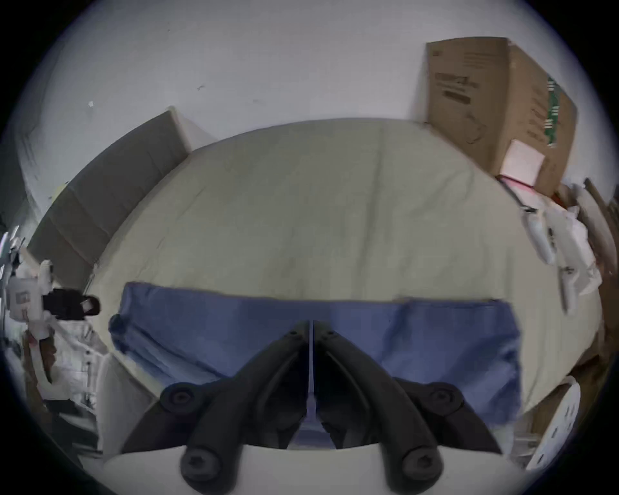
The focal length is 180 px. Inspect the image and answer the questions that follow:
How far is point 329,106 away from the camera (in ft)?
2.555

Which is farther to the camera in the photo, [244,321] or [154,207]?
[154,207]

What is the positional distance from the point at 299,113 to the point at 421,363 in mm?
1102

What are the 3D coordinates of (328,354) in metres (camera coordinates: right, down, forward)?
(0.008, 0.045, 0.070)

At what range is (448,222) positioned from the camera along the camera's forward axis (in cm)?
26.9

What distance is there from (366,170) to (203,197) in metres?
0.442

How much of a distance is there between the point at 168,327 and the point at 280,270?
0.209 metres

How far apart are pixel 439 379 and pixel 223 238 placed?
1.297ft

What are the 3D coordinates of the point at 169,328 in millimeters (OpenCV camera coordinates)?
(-219, 126, 214)

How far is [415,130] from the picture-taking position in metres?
0.614

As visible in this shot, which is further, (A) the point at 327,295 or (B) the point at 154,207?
(B) the point at 154,207

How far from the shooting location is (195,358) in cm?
18.3

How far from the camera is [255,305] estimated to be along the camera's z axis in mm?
230

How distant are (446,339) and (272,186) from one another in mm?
435

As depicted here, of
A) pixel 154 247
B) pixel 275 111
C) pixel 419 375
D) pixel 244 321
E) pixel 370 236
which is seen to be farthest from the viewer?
pixel 275 111

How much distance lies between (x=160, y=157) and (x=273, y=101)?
0.713m

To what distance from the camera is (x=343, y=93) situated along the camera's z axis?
711 millimetres

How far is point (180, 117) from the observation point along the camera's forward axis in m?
0.797

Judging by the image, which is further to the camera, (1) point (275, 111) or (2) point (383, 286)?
(1) point (275, 111)

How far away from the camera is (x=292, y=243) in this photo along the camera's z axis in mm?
291

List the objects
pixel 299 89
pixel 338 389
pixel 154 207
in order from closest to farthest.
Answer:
1. pixel 338 389
2. pixel 154 207
3. pixel 299 89

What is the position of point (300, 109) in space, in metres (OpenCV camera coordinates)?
(-0.046, -0.743, 0.804)

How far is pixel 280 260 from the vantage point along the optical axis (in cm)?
27.3
